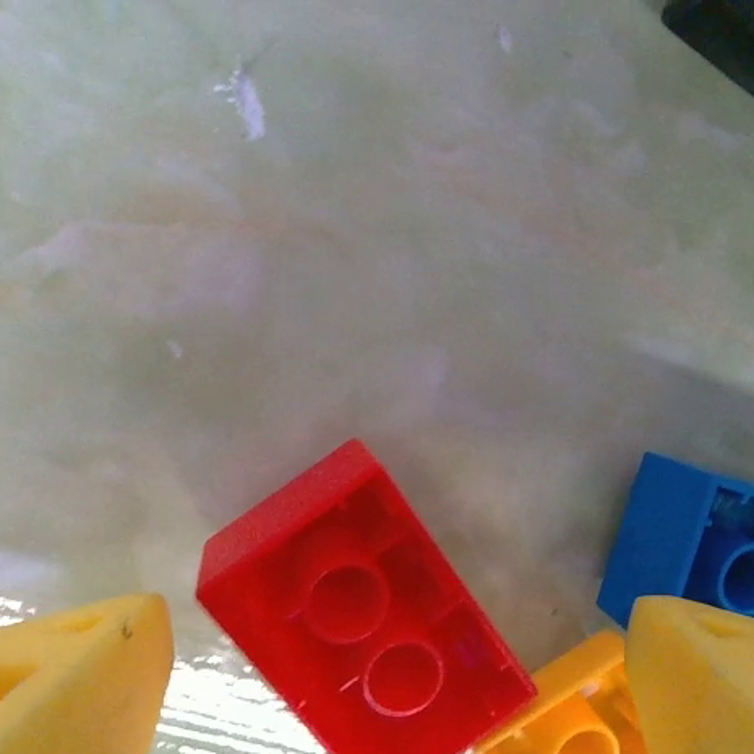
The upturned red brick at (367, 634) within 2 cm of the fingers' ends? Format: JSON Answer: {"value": true}
